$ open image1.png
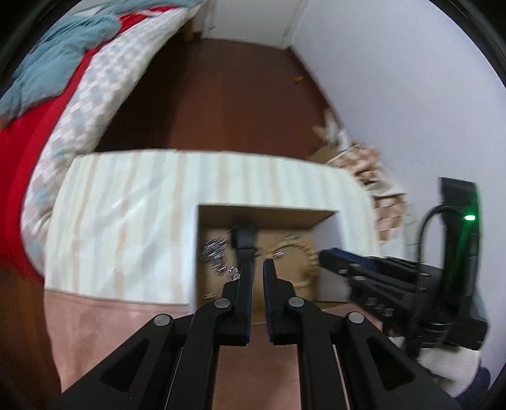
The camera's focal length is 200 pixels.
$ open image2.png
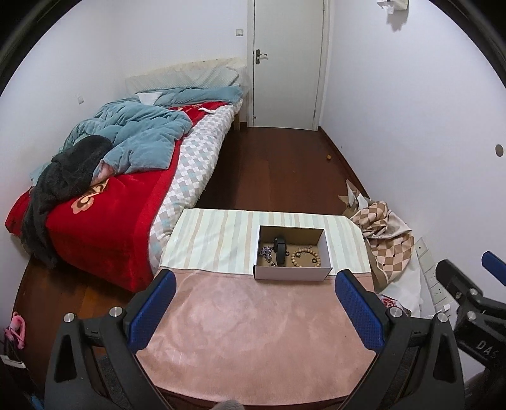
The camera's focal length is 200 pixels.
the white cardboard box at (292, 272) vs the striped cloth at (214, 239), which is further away striped cloth
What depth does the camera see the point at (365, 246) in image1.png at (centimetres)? 30.6
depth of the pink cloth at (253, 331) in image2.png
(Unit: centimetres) 36.3
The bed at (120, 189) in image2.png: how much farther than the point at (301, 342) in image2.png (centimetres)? 26.5
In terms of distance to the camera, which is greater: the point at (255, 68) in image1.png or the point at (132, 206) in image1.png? point at (255, 68) in image1.png
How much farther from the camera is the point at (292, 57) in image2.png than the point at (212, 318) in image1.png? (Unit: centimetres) 157.4
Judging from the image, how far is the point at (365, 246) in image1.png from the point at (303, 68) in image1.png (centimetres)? 175.0
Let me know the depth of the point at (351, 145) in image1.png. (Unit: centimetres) 78.7
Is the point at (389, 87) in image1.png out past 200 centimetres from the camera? No
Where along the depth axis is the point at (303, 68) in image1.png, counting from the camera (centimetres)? 134.8
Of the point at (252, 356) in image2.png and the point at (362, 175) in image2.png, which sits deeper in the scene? point at (362, 175) in image2.png
